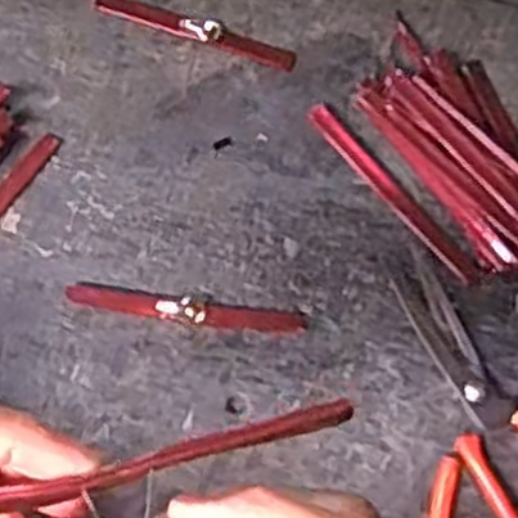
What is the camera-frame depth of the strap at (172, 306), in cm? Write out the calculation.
Edge pixels: (65, 294), (308, 326)
Actual span across the line of sight ≈ 15.2 cm
Span in pixels = √((308 − 65)² + (326 − 294)²) = 245 px
Focal length ≈ 990 px
Depth = focal length × actual span / span in pixels = 990 × 15.2 / 245 = 61.4 cm
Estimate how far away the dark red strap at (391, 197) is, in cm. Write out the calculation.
Edge pixels: (313, 108), (475, 283)
Actual span across the line of sight ≈ 15.4 cm
Span in pixels = √((475 − 313)² + (283 − 108)²) = 238 px
Depth = focal length × actual span / span in pixels = 990 × 15.4 / 238 = 64.1 cm
